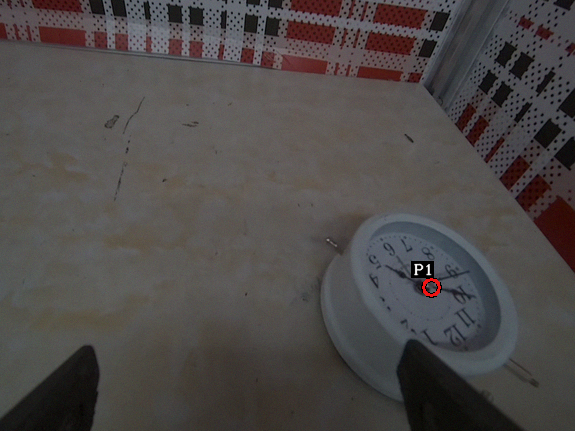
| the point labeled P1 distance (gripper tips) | 0.113 metres |
